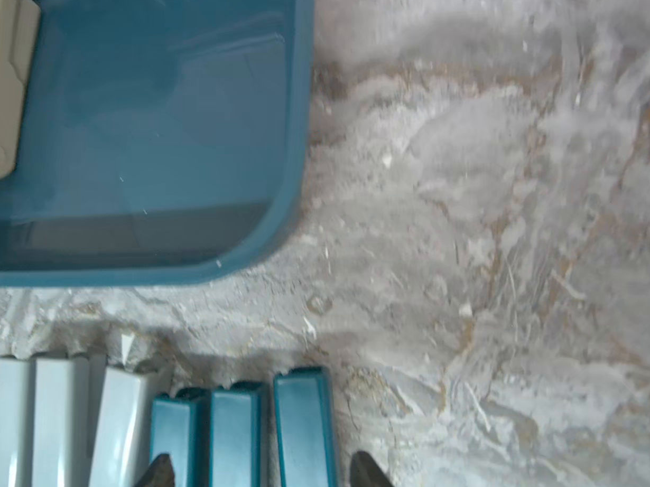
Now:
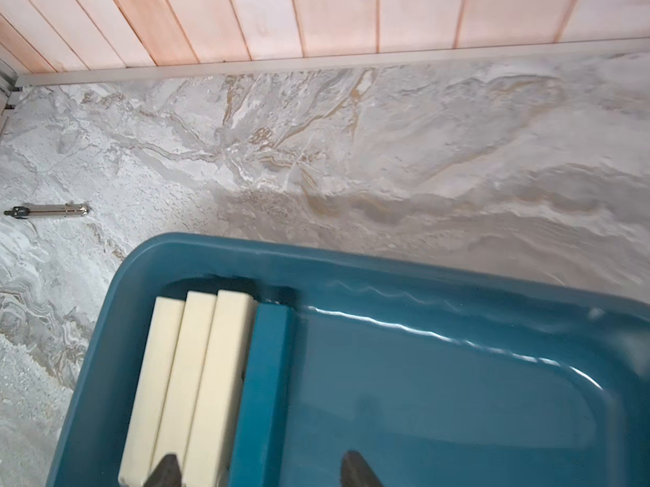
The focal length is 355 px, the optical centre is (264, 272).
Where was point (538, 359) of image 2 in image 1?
out of view
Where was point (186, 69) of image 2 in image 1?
out of view
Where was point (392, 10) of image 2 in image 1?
out of view
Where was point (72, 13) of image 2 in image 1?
out of view
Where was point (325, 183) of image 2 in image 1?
out of view
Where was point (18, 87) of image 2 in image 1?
out of view
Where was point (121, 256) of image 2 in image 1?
out of view
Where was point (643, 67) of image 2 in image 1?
out of view
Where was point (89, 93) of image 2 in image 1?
out of view
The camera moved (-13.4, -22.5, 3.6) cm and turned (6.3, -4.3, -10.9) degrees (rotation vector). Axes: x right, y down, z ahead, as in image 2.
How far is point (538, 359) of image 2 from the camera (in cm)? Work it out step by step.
In image 1: out of view, so can't triangulate
Depth: about 22.2 cm
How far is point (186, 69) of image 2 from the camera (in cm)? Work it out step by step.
In image 1: out of view, so can't triangulate
Depth: about 41.1 cm
